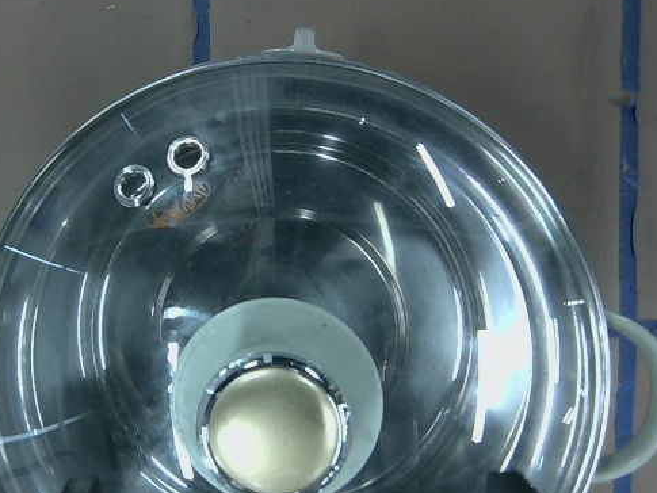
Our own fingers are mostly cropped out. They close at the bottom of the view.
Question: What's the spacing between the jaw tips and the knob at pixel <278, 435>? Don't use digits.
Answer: two centimetres

